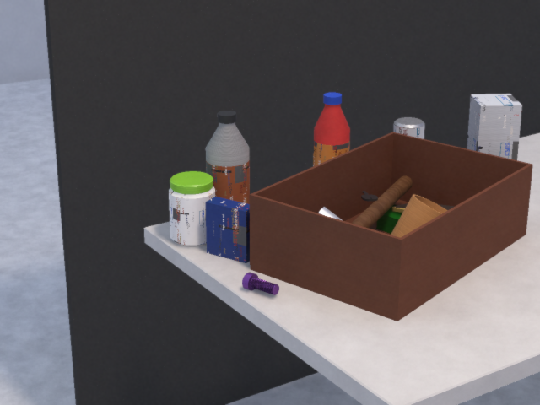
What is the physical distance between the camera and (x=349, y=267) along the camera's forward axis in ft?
4.776

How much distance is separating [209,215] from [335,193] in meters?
0.222

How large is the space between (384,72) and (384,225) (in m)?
0.714

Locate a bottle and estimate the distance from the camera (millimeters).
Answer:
(229,159), 1663 millimeters

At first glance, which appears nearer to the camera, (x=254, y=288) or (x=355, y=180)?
(x=254, y=288)

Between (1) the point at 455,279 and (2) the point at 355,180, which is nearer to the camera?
(1) the point at 455,279

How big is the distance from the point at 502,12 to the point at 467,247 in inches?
42.98

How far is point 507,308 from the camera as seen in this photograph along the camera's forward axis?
1465 mm

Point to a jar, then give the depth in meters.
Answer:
[189, 207], 1.627 meters

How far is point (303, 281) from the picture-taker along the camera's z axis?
4.985 ft

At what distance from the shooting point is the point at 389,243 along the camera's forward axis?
1.400 m

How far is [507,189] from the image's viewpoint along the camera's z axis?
160.7 centimetres

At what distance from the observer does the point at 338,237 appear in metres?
1.453

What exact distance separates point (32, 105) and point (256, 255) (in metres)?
3.211

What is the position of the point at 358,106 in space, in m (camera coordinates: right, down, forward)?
(0.193, -0.210, 2.325)

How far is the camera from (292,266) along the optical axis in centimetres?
152.5

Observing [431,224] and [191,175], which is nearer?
[431,224]

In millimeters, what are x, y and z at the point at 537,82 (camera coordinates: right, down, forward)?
(662, -297, 2620)

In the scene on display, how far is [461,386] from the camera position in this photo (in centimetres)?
128.5
